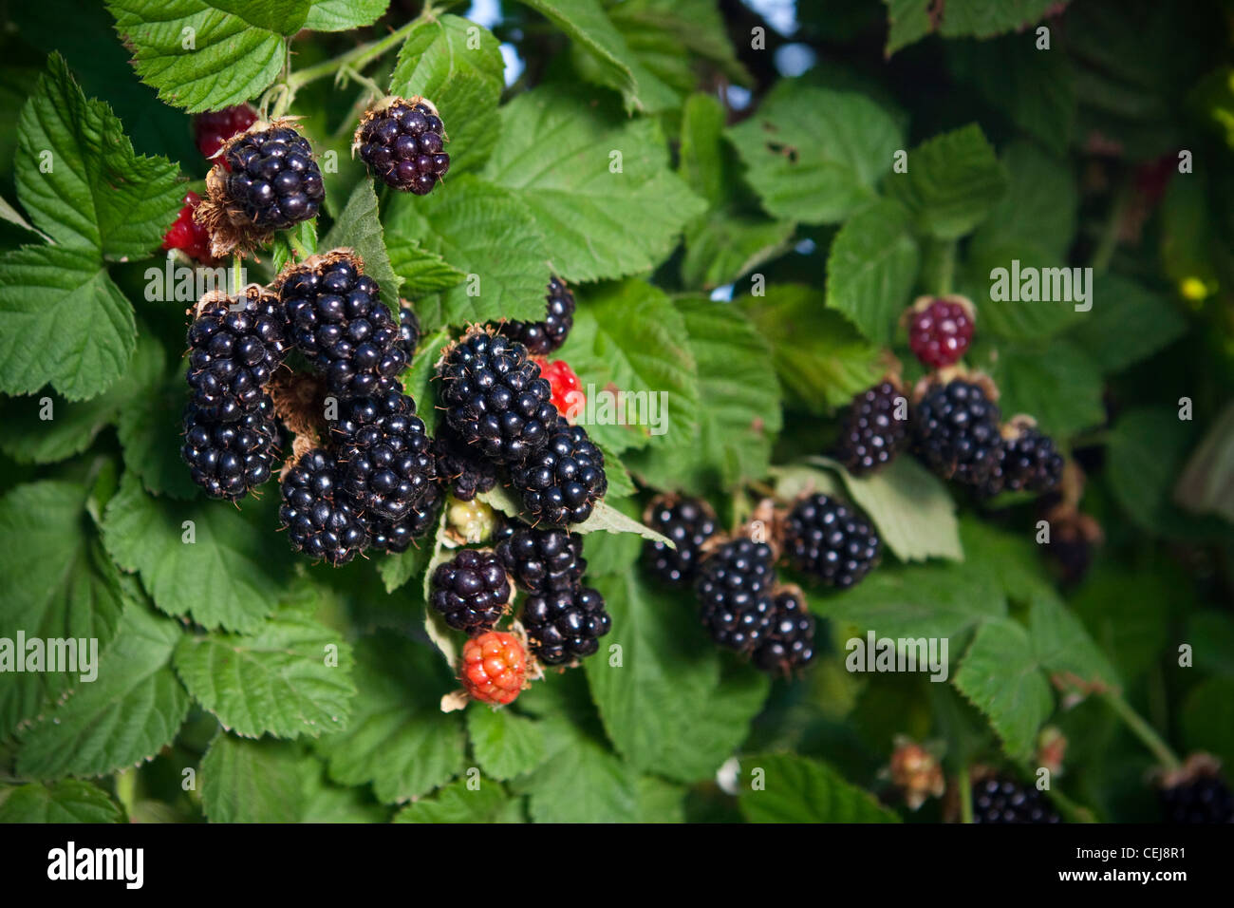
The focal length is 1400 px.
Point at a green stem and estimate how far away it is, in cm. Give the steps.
Pixel: (1143, 731)
Edge pixels: (1107, 693), (1177, 767)
Span in pixels = sqrt((1177 - 1107)**2 + (767 - 693)**2) = 102 px
Physical span ~ 2.5 cm
Distance = focal length * physical span / span in pixels = 1400 * 2.5 / 102 = 34.3 cm
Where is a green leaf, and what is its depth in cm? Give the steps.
Pixel: (590, 185)
Edge pixels: (506, 104), (666, 255)
Span in pixels = sqrt((666 - 506)**2 + (255 - 104)**2) = 220 px
Physical span ~ 4.4 cm
Distance = focal length * physical span / span in pixels = 1400 * 4.4 / 220 = 28.0 cm
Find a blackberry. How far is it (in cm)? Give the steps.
Pixel: (344, 327)
Edge pixels: (305, 263), (383, 390)
Span in pixels = sqrt((383 - 305)**2 + (390 - 263)**2) = 149 px
Physical span ~ 2.3 cm
Distance = focal length * physical span / span in pixels = 1400 * 2.3 / 149 = 21.6 cm
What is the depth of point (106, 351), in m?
0.241
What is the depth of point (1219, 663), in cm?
37.1
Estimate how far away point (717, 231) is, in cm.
30.8
